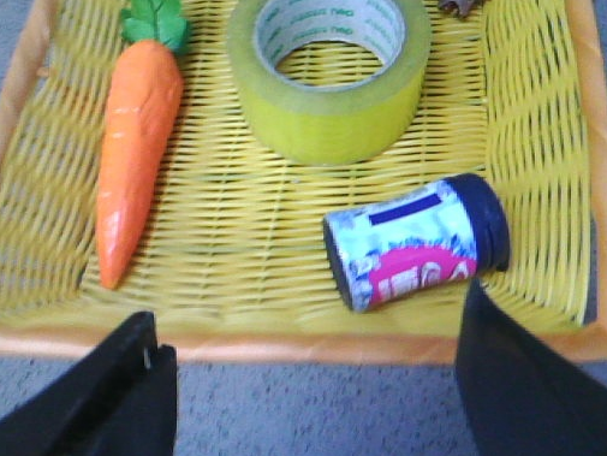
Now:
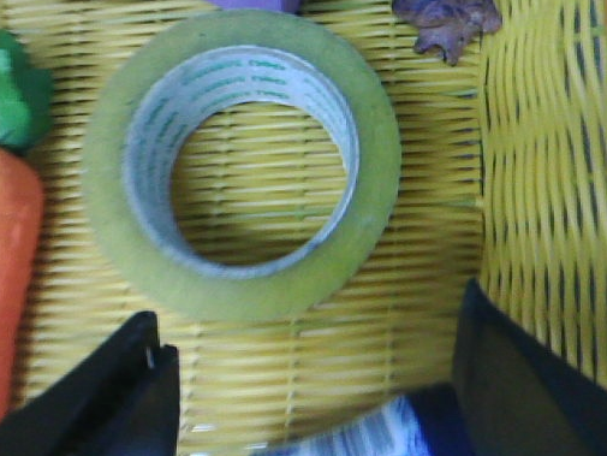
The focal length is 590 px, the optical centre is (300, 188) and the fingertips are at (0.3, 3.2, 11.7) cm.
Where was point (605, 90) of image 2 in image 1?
out of view
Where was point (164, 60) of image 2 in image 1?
out of view
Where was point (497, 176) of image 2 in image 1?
[495, 79]
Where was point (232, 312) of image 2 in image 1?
[322, 109]
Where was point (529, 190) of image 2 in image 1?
[517, 75]
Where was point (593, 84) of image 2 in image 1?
out of view
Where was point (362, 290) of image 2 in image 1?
[402, 150]
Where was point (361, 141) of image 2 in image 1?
[406, 23]
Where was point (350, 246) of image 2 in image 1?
[399, 75]
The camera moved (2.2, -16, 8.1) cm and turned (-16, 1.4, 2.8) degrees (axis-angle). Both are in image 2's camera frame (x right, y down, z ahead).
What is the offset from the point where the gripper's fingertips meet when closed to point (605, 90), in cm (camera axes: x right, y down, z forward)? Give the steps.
Match in image 1: out of view, so can't triangulate
Depth by eye ≈ 19.4 cm
Right of the camera = (x - centre x) * depth / focal length = (605 - 300) * 19.4 / 590 = 10.0 cm
Down from the camera = (y - centre y) * depth / focal length = (90 - 188) * 19.4 / 590 = -3.2 cm
From the fingertips = (right, down, depth) - fingertips = (10.0, -3.2, 19.4) - (0.3, 3.2, 11.7) = (9.7, -6.4, 7.7) cm
Between the fingers? no
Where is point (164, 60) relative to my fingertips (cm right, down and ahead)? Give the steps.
Match in image 1: out of view, so can't triangulate
Depth by eye ≈ 21.5 cm
Right of the camera = (x - centre x) * depth / focal length = (164 - 300) * 21.5 / 590 = -5.0 cm
Down from the camera = (y - centre y) * depth / focal length = (60 - 188) * 21.5 / 590 = -4.7 cm
From the fingertips = (right, down, depth) - fingertips = (-5.0, -4.7, 21.5) - (0.3, 3.2, 11.7) = (-5.3, -7.9, 9.8) cm
Between the fingers? no
